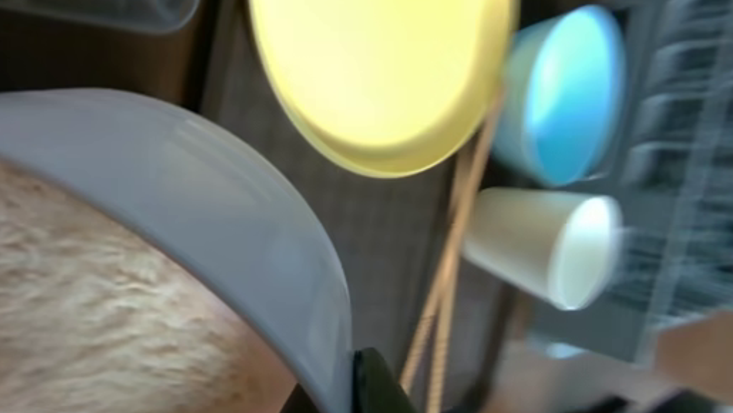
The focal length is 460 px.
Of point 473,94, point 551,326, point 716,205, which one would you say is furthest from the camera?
point 716,205

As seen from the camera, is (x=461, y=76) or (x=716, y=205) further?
(x=716, y=205)

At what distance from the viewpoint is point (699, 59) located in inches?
14.23

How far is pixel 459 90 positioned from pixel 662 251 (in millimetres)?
210

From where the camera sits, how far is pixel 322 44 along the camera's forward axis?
0.794ft

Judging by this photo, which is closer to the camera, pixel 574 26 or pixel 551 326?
pixel 574 26

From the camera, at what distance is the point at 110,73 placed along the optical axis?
0.601ft

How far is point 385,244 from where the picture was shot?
0.305 meters

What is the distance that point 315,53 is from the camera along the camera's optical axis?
24.0 centimetres

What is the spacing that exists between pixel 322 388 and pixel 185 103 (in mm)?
172

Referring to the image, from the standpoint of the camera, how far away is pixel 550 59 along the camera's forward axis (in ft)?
1.194

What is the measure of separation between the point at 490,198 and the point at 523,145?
0.163 ft

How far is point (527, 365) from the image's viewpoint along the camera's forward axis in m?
0.469

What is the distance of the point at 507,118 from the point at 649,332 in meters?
0.214

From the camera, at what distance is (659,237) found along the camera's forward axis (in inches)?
14.56

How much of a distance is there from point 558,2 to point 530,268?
224mm

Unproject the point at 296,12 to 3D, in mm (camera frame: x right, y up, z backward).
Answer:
(-35, 96, -227)

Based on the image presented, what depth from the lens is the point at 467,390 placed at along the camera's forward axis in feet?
1.330

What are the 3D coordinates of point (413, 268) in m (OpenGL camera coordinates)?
(0.033, -0.044, -0.329)

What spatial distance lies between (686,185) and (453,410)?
256 millimetres

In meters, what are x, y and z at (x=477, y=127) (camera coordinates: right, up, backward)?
(0.073, 0.052, -0.312)

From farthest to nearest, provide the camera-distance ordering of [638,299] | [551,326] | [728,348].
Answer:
[728,348] → [551,326] → [638,299]

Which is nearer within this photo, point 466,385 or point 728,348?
point 466,385
